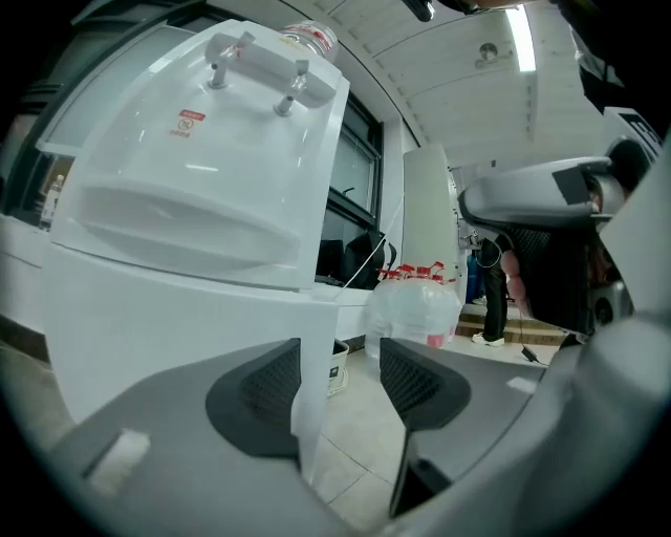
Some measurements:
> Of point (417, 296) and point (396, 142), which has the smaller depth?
point (417, 296)
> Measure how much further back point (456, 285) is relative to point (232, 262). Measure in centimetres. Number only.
101.8
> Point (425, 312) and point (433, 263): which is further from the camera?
point (433, 263)
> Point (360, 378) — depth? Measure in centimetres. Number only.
57.5
